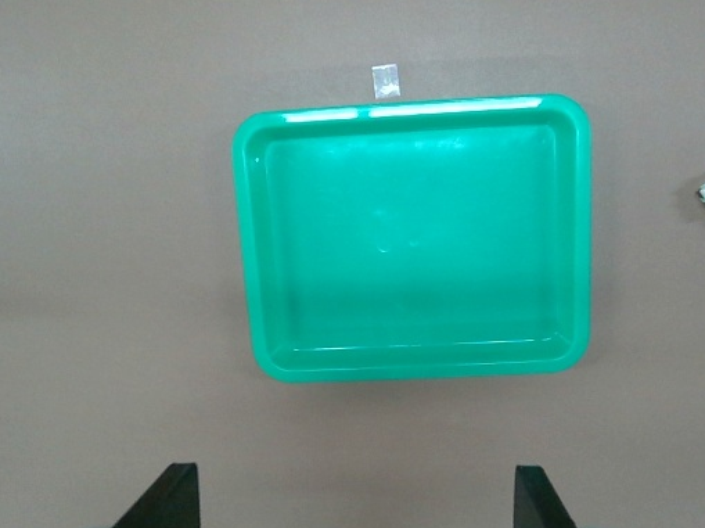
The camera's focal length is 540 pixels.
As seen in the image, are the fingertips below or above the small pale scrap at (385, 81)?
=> below
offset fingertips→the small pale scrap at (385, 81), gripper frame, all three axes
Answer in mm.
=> 4 right, 216 up, 367 forward
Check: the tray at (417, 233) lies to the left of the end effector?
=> no
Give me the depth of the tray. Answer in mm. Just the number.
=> 536
